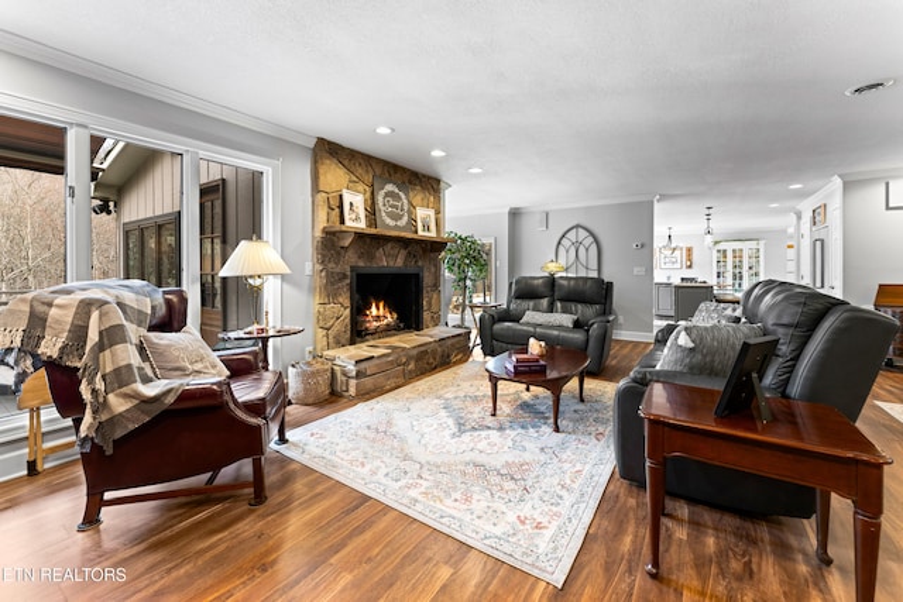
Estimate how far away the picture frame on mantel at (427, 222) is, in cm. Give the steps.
Edge pixels: (425, 207), (427, 236)
Actual size: about 37.3 cm
Apparent size = sqrt((427 - 425)^2 + (236 - 207)^2) = 29 px
Focal length: about 400 px
Distance = focal length * actual size / apparent size = 400 * 37.3 / 29 = 514.5 cm
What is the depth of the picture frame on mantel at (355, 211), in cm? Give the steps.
Edge pixels: (352, 191), (355, 228)
Actual size: about 38.9 cm
Apparent size = sqrt((355 - 352)^2 + (228 - 191)^2) = 37 px
Distance = focal length * actual size / apparent size = 400 * 38.9 / 37 = 420.5 cm
